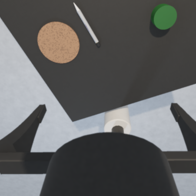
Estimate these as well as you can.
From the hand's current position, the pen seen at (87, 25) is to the left.
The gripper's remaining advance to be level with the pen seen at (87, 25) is 30 centimetres.
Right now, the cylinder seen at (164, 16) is 30 centimetres from the gripper tips.
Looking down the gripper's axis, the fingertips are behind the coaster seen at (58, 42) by 30 centimetres.
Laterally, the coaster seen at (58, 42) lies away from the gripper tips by 12 centimetres left.
